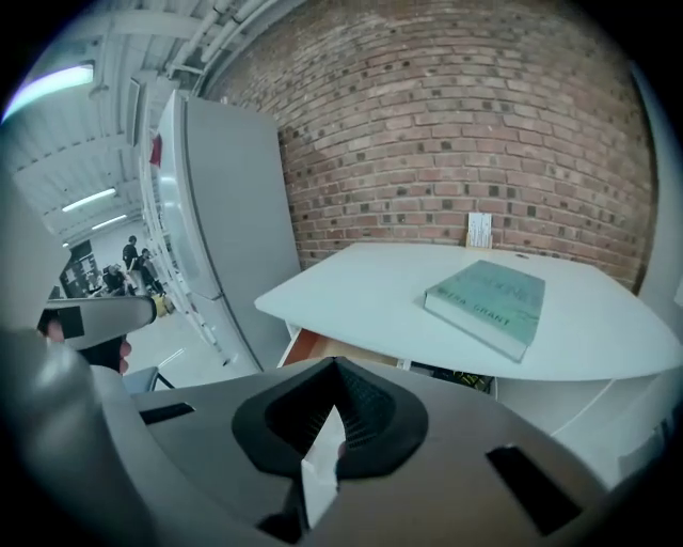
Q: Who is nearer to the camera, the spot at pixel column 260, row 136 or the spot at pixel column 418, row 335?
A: The spot at pixel column 418, row 335.
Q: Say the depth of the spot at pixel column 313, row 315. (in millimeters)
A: About 295mm.
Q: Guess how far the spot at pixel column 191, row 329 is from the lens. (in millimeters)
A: About 1406mm.
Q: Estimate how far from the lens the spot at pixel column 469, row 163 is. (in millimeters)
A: About 438mm.
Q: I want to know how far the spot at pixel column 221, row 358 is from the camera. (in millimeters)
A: About 1010mm.
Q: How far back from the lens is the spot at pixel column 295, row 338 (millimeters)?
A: About 423mm.
